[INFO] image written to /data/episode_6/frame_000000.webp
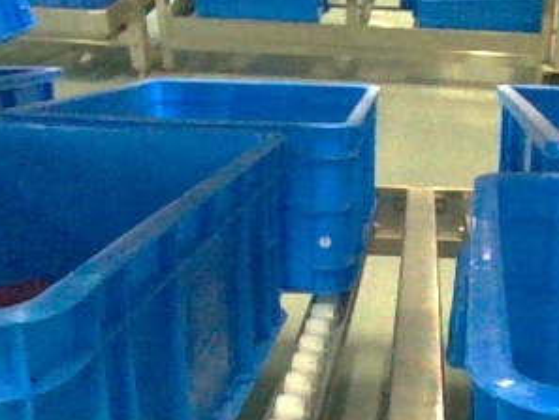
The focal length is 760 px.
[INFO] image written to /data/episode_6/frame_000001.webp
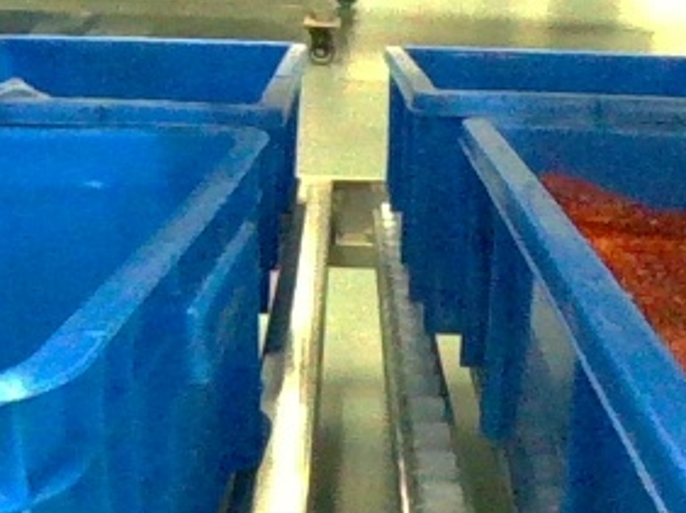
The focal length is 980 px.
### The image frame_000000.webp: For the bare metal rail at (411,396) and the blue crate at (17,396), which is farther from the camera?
The bare metal rail.

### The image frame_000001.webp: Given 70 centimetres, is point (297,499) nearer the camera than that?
Yes.

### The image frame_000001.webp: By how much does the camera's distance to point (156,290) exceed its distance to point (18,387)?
8.2 centimetres.

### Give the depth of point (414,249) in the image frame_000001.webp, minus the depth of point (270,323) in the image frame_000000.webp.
14.4 centimetres.

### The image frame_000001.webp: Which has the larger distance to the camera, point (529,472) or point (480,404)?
Point (480,404).

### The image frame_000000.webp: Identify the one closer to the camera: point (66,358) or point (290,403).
Point (66,358).

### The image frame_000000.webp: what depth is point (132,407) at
32.8 centimetres.

